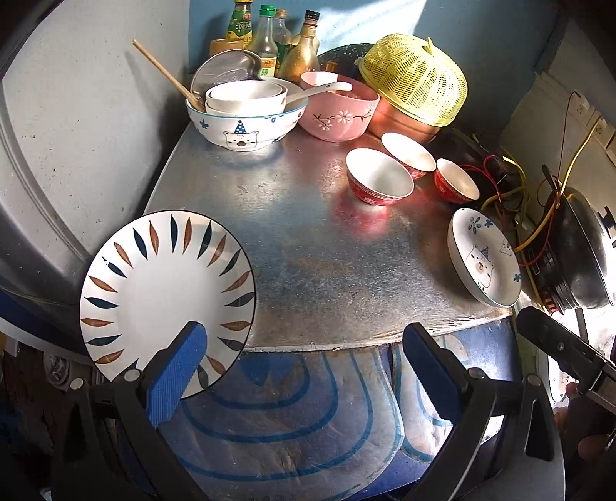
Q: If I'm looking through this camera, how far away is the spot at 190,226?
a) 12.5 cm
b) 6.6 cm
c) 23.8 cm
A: c
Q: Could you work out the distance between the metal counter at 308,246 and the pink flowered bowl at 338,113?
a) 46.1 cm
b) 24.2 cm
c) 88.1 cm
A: b
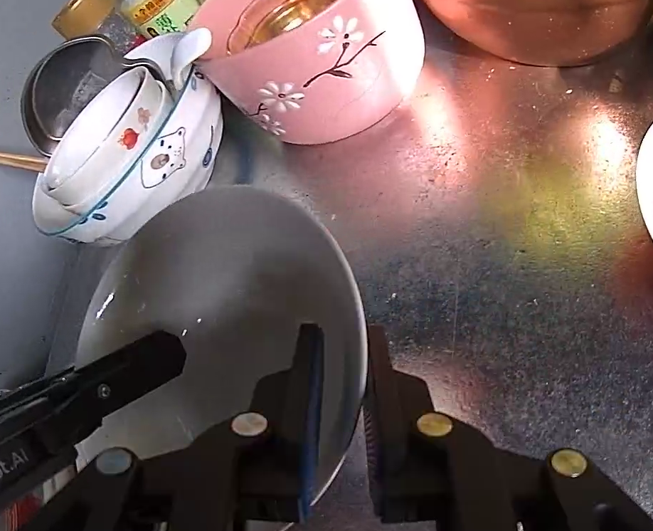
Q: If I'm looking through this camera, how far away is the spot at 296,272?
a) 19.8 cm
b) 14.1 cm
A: b
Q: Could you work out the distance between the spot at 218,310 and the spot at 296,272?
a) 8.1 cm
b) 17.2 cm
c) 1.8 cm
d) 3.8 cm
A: d
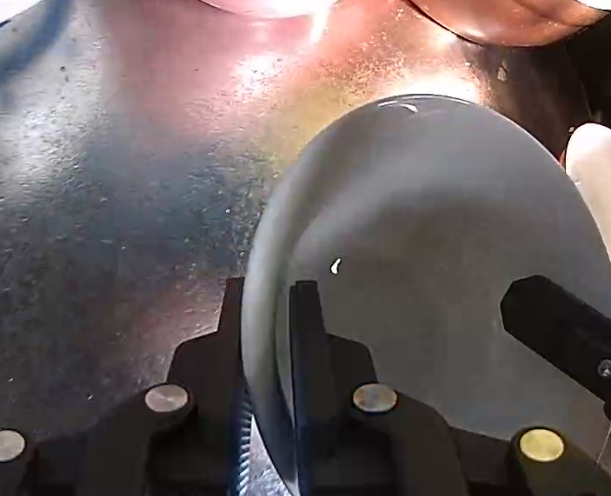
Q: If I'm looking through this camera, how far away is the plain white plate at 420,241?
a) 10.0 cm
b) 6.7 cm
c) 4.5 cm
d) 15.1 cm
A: d
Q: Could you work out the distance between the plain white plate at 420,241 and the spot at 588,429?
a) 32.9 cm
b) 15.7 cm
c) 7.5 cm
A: c
